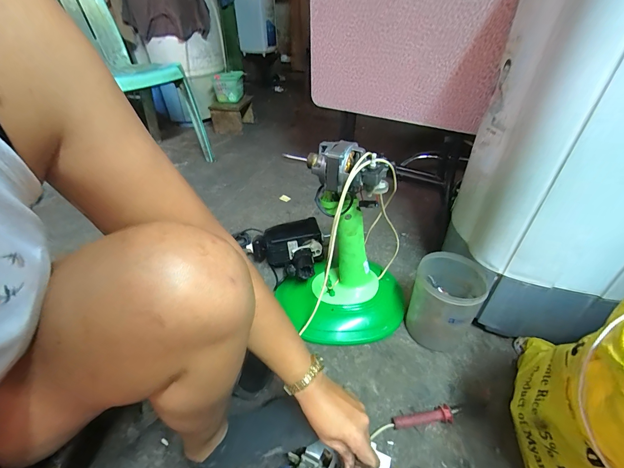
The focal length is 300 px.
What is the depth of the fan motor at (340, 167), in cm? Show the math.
Edges: (283, 156), (386, 165)
Real size ≈ 19.0 cm
Size in the image = √((386 − 283)² + (165 − 156)²) = 103 px
Distance = focal length × real size ÷ size in the image = 300 × 19.0 ÷ 103 = 55.3 cm
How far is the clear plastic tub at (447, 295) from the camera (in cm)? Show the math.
Edges: (464, 257), (420, 345)
Real size ≈ 22.2 cm
Size in the image = √((464 − 420)² + (345 − 257)²) = 98 px
Distance = focal length × real size ÷ size in the image = 300 × 22.2 ÷ 98 = 68.0 cm
